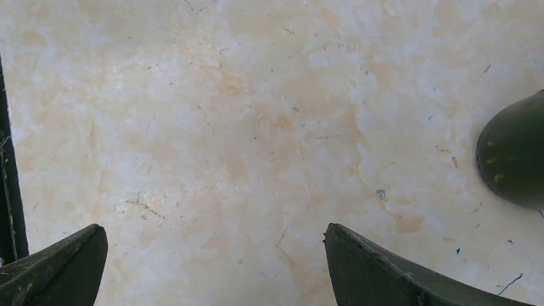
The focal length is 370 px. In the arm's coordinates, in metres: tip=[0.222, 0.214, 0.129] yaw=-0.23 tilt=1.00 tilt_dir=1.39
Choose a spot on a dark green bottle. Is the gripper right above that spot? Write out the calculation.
Dark green bottle: at (530, 143)
Where the gripper would land: (228, 232)
Error right in the image ≈ 0.168 m
Error up in the image ≈ 0.049 m
Image right, in the arm's axes = (cos(yaw), sin(yaw)) = (cos(-0.23), sin(-0.23)) = (0.974, -0.228)
Image up, in the arm's axes = (-sin(yaw), cos(yaw)) = (0.228, 0.974)
Move = error right × image right + error up × image up = 0.168 × (0.974, -0.228) + 0.049 × (0.228, 0.974) = (0.175, 0.009) m
New position = tip + move = (0.222, 0.214) + (0.175, 0.009) = (0.397, 0.223) m
Distance to move = √(0.175² + 0.009²) = 0.175 m
Lined up (within 0.02 m)? 0.175 ≥ 0.02, so no
